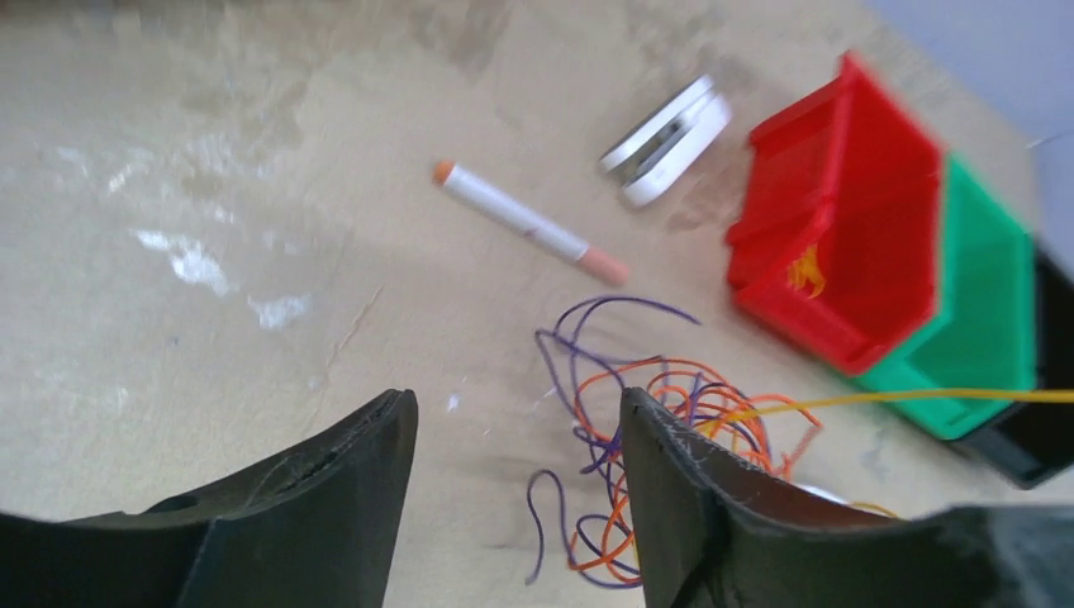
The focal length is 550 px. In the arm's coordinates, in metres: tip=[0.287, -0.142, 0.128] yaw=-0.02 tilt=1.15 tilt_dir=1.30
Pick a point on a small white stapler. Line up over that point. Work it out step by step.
Small white stapler: pixel (646, 161)
Spot straight below the gripper: (401, 420)
Gap right in the picture ≈ 0.131 m
Gap up in the picture ≈ 0.155 m
Picture right, in the arm's axes = (cos(yaw), sin(yaw)) = (cos(-0.02), sin(-0.02)) = (1.000, -0.020)
Picture up, in the arm's axes = (-sin(yaw), cos(yaw)) = (0.020, 1.000)
Move = gap right × picture right + gap up × picture up = 0.131 × (1.000, -0.020) + 0.155 × (0.020, 1.000) = (0.134, 0.152) m
New position = tip + move = (0.287, -0.142) + (0.134, 0.152) = (0.421, 0.010) m
Length of the move = √(0.134² + 0.152²) = 0.203 m
Lined up to begin with (within 0.02 m)? 0.203 ≥ 0.02, so no
